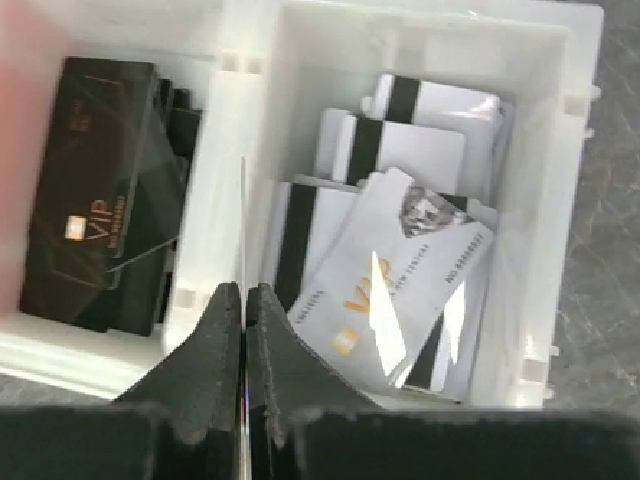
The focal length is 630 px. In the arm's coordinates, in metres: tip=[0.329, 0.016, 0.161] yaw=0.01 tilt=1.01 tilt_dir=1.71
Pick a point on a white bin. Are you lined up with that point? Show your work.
White bin: at (278, 43)
Where the gripper would land if lowered straight down: (305, 294)
Offset right in the image ≈ -0.003 m
Offset up in the image ≈ 0.094 m
Image right, in the arm's axes = (cos(yaw), sin(yaw)) = (cos(0.01), sin(0.01)) = (1.000, 0.010)
Image up, in the arm's axes = (-sin(yaw), cos(yaw)) = (-0.010, 1.000)
Move = offset right × image right + offset up × image up = -0.003 × (1.000, 0.010) + 0.094 × (-0.010, 1.000) = (-0.004, 0.094) m
Goal = tip + move = (0.329, 0.016) + (-0.004, 0.094) = (0.325, 0.110) m
Distance to move = √((-0.004)² + 0.094²) = 0.094 m
Lined up (within 0.02 m)? 0.094 ≥ 0.02, so no
